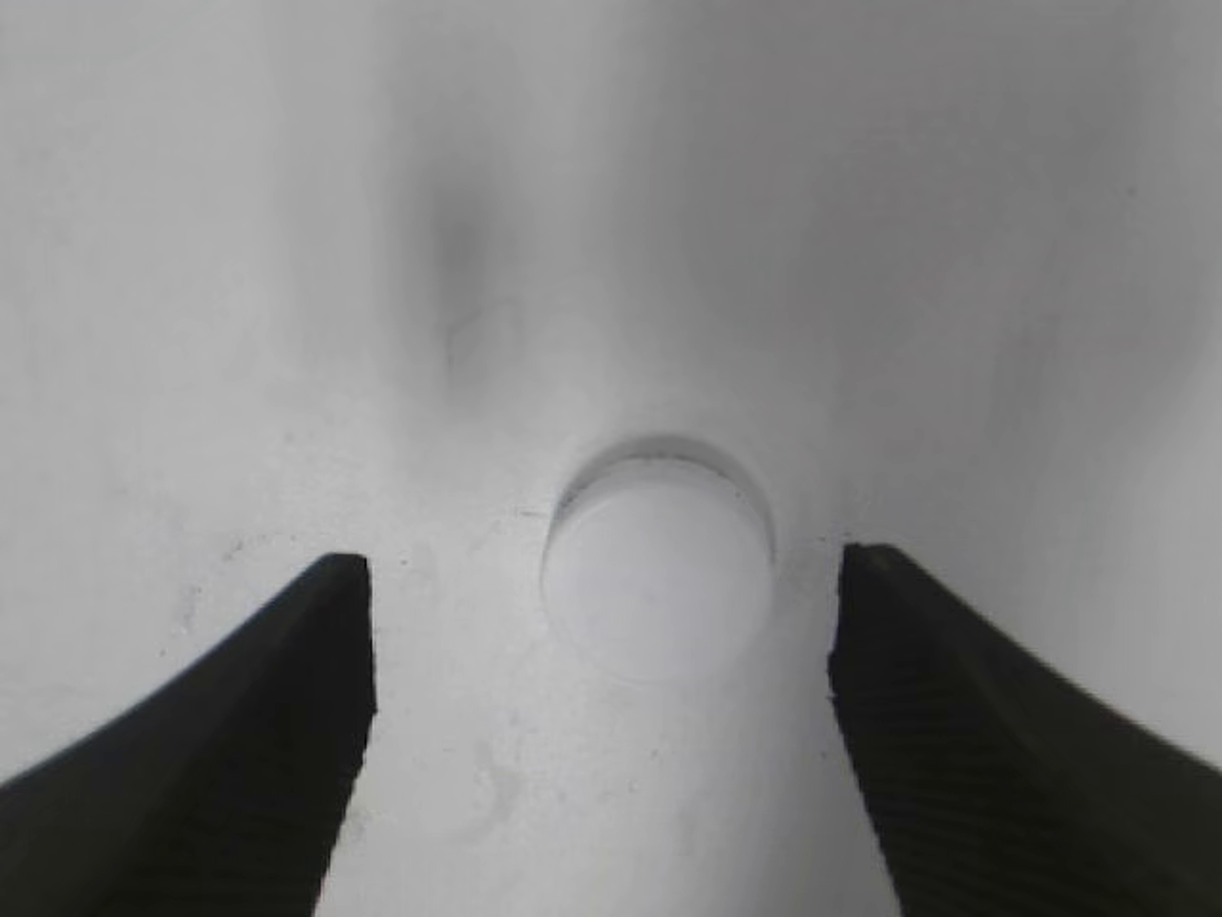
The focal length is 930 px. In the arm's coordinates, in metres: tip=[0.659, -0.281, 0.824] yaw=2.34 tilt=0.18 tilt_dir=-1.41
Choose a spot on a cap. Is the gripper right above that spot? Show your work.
Cap: at (659, 558)
Where the gripper would land: (637, 495)
Offset right in the image ≈ 0.004 m
Offset up in the image ≈ -0.011 m
Image right, in the arm's axes = (cos(yaw), sin(yaw)) = (cos(2.34), sin(2.34)) = (-0.696, 0.718)
Image up, in the arm's axes = (-sin(yaw), cos(yaw)) = (-0.718, -0.696)
Move = offset right * image right + offset up * image up = 0.004 * (-0.696, 0.718) + (-0.011) * (-0.718, -0.696) = (0.005, 0.011) m
New position = tip + move = (0.659, -0.281) + (0.005, 0.011) = (0.664, -0.270) m
Distance to move = sqrt(0.005^2 + 0.011^2) = 0.012 m
Lined up (within 0.02 m)? 0.012 < 0.02, so yes
